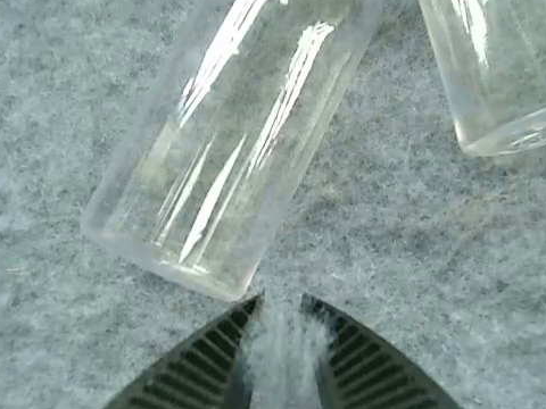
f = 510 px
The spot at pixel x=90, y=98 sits 16.0 centimetres from the camera.
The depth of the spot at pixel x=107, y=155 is 15.6 centimetres.
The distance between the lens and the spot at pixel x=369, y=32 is 15.0 centimetres.
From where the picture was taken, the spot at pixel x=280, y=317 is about 13.6 centimetres away.
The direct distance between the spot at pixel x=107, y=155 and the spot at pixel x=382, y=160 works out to 8.1 centimetres.
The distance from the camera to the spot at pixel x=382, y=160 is 14.3 centimetres.
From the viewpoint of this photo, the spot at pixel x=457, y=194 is 13.8 centimetres away.
